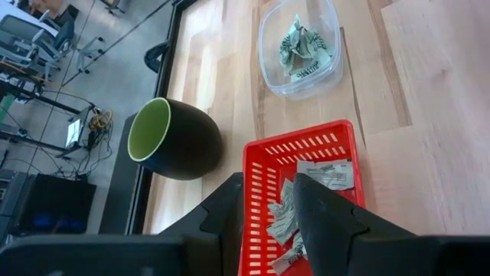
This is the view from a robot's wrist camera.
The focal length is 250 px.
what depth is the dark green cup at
11.2 inches
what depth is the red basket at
10.2 inches
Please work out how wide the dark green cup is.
5.1 inches
